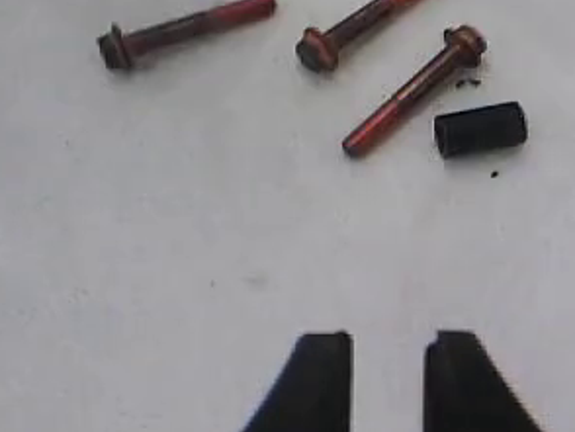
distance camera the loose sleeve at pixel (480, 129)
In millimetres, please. Roughly 372 millimetres.
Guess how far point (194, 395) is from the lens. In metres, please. Roughly 0.357 metres.
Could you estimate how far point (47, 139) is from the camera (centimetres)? Roughly 39.0 centimetres.
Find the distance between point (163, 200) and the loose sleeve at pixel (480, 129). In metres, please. Roughly 0.128 metres.
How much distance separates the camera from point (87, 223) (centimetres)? Roughly 37.8 centimetres.
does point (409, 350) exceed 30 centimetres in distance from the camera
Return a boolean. True
